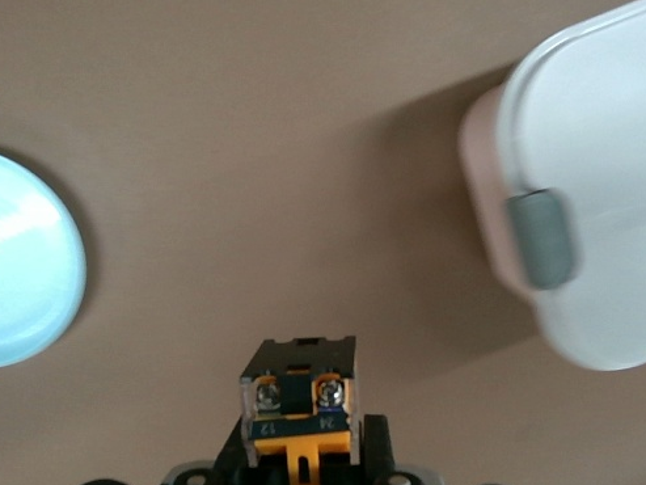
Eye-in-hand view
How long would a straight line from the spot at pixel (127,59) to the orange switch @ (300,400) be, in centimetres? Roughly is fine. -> Roughly 38 cm
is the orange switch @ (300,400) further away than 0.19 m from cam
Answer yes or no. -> No
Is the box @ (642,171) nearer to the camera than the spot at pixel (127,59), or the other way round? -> The box @ (642,171)
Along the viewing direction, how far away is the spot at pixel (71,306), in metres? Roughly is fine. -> Roughly 0.43 m
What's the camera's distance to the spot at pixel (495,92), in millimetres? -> Roughly 388 mm
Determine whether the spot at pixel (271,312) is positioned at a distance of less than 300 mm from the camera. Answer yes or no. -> No
